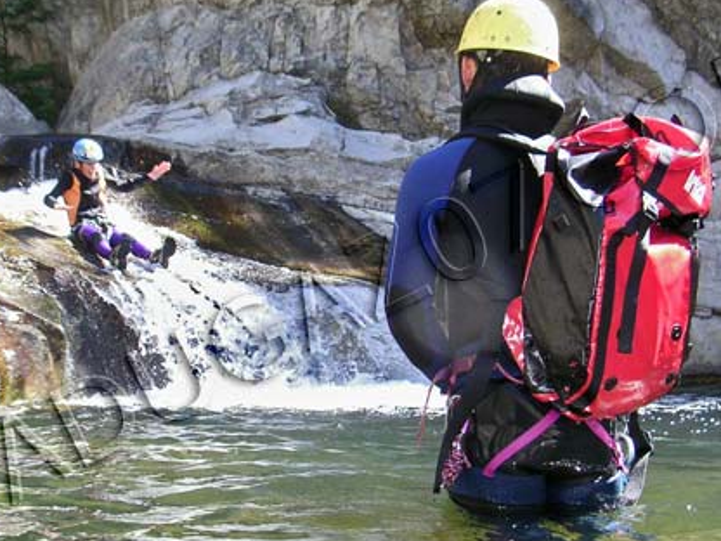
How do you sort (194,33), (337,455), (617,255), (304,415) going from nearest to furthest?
(617,255) < (337,455) < (304,415) < (194,33)

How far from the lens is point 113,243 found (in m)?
10.2

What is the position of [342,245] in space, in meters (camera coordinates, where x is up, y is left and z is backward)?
(0.32, 0.24, -13.05)

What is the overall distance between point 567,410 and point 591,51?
51.4 ft

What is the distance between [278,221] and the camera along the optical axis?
13.0 m

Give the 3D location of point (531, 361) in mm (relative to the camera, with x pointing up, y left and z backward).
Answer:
(-259, -484, -2897)

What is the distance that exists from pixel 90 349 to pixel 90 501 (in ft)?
15.7

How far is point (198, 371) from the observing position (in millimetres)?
9222

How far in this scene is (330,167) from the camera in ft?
50.3

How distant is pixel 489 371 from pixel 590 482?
1.95ft

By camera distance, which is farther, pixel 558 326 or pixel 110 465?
pixel 110 465

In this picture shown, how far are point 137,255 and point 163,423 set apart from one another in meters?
4.18

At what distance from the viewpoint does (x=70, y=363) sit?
8.15 meters

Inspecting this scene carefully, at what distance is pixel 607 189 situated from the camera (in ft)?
9.44

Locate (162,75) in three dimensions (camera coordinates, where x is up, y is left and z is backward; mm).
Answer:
(3653, 3720, -18885)

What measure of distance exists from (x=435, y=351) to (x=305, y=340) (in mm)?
7244

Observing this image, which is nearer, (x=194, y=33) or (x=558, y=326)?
(x=558, y=326)

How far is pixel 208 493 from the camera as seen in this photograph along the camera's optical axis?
13.4ft

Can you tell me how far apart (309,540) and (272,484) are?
42.8 inches

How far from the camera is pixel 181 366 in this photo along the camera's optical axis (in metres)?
9.15

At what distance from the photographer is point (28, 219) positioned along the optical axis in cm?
1139

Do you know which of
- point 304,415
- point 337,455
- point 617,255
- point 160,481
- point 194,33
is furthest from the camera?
point 194,33

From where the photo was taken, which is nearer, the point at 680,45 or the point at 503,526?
the point at 503,526
